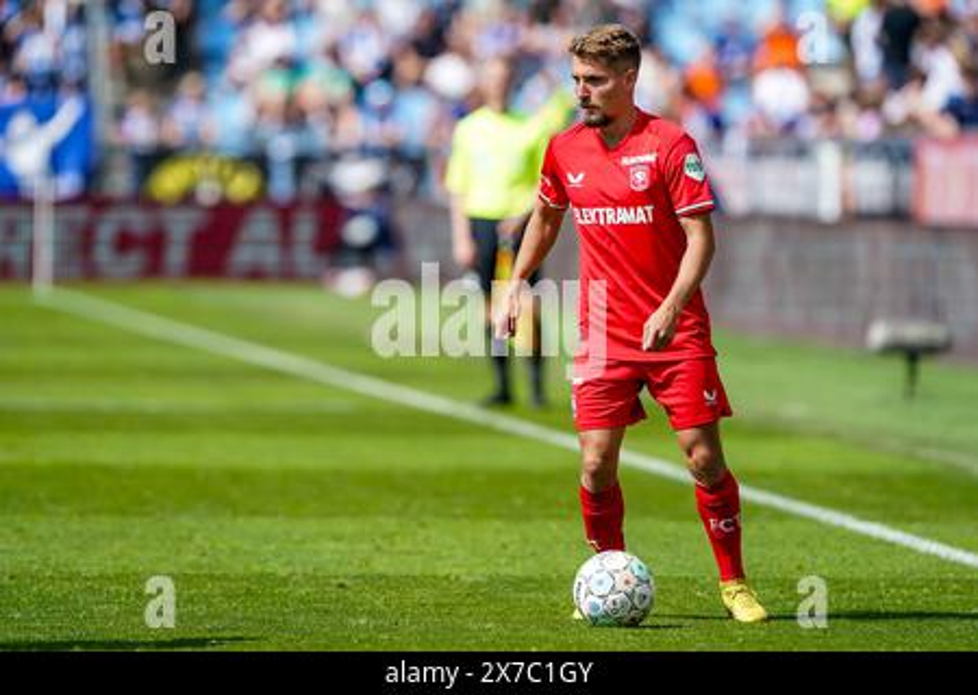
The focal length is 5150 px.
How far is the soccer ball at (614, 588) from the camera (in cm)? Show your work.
Opposite edges: (572, 588), (655, 588)
True size ≈ 29.0 cm
Size in pixels = 655 - 572 = 83 px
Depth = focal length · true size / size in pixels = 5150 · 29.0 / 83 = 1799.4 cm
